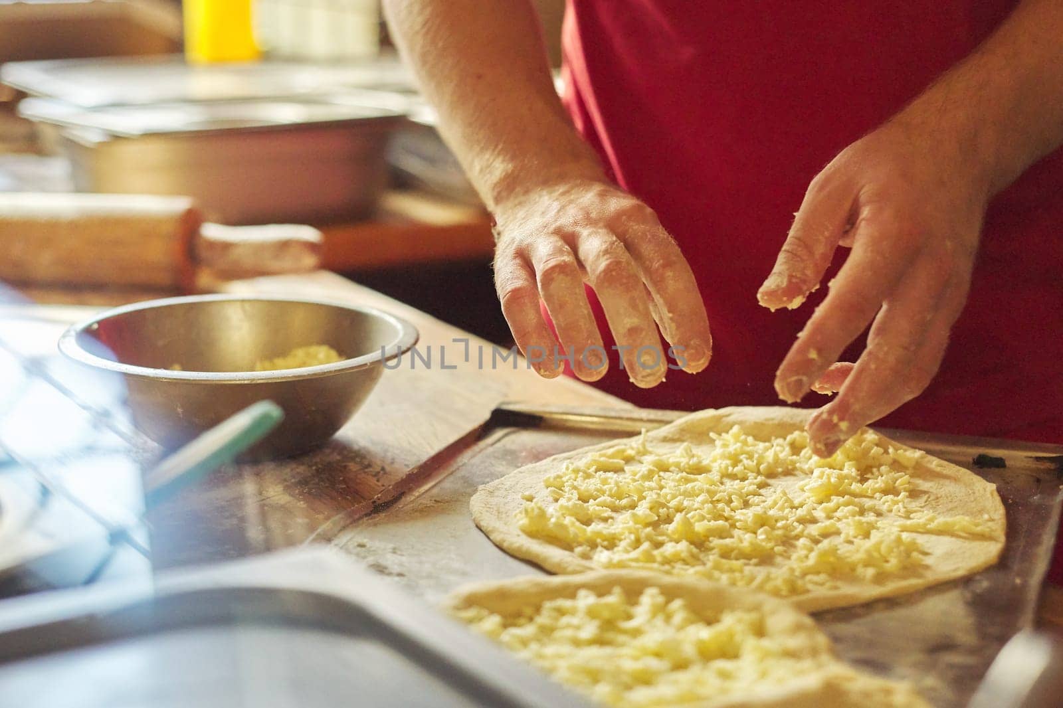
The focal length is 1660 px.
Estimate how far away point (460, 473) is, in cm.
91.9
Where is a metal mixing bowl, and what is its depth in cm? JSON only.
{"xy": [232, 362], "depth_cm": 102.3}
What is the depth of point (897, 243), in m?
0.828
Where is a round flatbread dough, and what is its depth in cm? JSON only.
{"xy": [751, 509], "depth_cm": 86.7}
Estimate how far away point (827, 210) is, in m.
0.843
